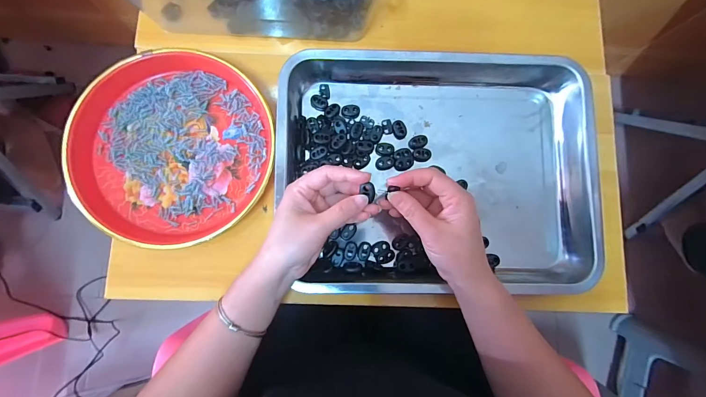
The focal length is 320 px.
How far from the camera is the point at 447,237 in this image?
0.28 meters

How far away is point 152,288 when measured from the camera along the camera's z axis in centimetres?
36.9

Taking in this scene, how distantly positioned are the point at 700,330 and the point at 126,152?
50.69 inches

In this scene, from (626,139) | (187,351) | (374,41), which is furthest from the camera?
(626,139)

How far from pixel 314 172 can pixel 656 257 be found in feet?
3.61

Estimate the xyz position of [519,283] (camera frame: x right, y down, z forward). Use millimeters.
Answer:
(195, 99, 385)

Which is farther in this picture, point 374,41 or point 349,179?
point 374,41

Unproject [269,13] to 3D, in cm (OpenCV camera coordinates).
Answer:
(-10.5, -23.0, 40.0)

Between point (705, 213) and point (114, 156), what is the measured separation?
1.35 meters

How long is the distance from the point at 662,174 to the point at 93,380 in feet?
5.31

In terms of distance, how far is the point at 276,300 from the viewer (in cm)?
30.6

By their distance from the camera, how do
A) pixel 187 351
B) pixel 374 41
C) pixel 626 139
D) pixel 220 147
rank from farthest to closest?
pixel 626 139 > pixel 374 41 > pixel 220 147 > pixel 187 351

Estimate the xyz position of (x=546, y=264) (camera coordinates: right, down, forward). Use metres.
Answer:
(0.226, 0.077, 0.384)

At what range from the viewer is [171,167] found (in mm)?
371

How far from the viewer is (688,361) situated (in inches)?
34.60

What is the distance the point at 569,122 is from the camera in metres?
0.40

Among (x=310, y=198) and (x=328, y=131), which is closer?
(x=310, y=198)

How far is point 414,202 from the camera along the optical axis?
0.30 m

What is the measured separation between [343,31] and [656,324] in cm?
119.3

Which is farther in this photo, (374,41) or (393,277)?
(374,41)

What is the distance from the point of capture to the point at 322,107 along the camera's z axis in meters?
0.39

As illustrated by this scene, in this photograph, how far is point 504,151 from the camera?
40.4cm

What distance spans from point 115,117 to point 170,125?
6.6 centimetres
